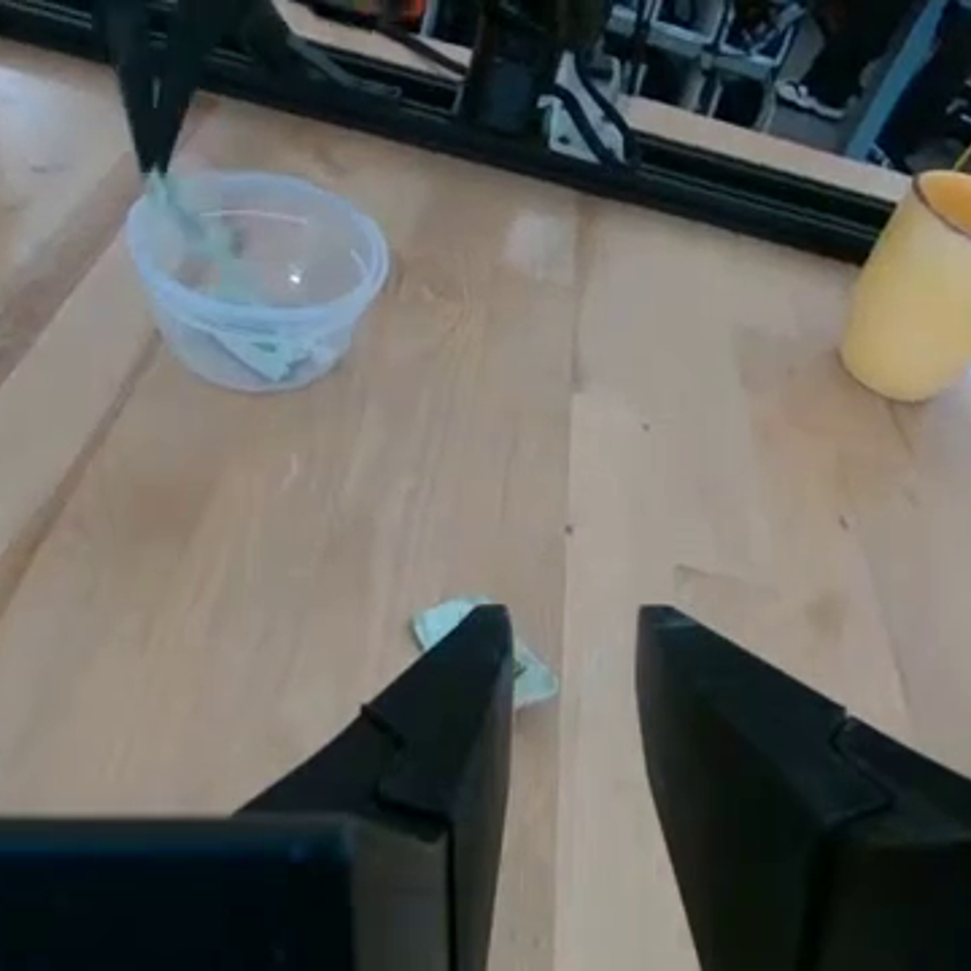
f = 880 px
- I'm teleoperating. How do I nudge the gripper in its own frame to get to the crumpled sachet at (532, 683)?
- Right by 0.5 cm, then down by 11.1 cm, then forward by 16.1 cm.
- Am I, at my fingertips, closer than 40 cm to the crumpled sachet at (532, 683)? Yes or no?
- Yes.
